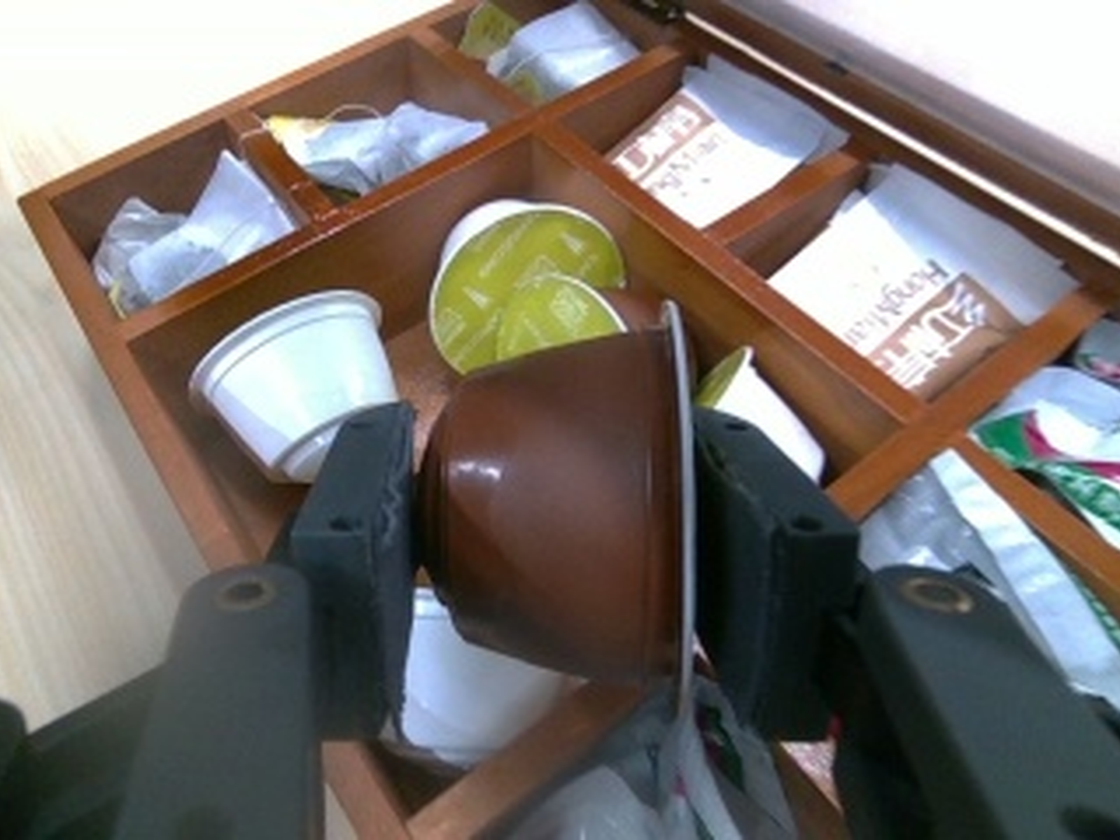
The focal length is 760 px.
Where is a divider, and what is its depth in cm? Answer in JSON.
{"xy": [617, 183], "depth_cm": 19.3}
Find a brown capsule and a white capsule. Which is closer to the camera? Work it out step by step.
Brown capsule: at (558, 502), depth ≈ 8.2 cm
White capsule: at (299, 376), depth ≈ 17.5 cm
Comparison: 8.2 < 17.5
Closer: brown capsule
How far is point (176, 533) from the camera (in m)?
0.204
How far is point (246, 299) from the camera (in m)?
0.187
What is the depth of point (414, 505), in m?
0.093
